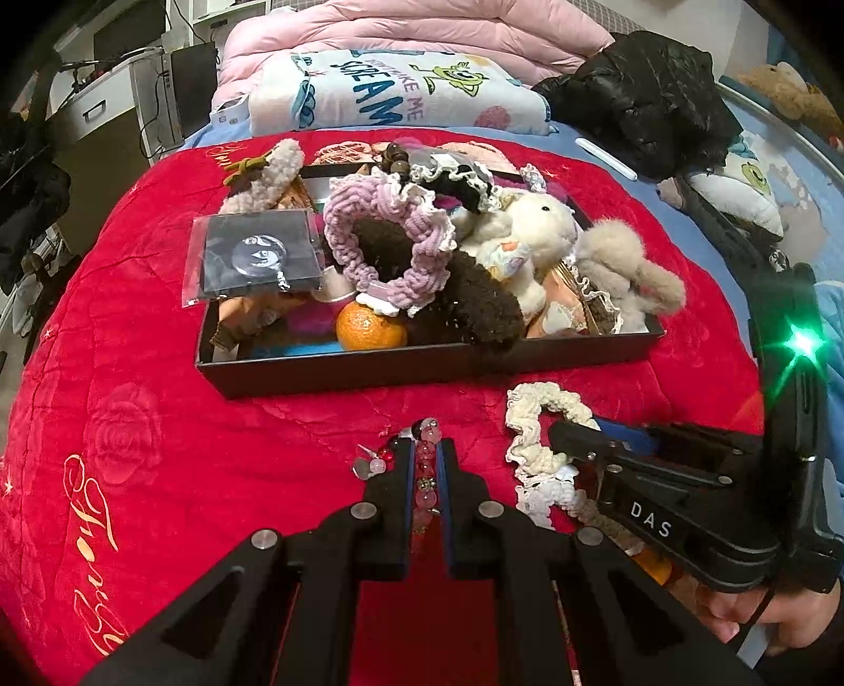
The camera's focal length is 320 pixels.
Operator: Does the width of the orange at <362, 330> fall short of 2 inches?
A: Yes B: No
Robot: A
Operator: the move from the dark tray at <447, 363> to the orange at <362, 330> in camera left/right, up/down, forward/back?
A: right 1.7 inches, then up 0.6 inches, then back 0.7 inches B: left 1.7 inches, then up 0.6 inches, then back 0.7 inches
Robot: B
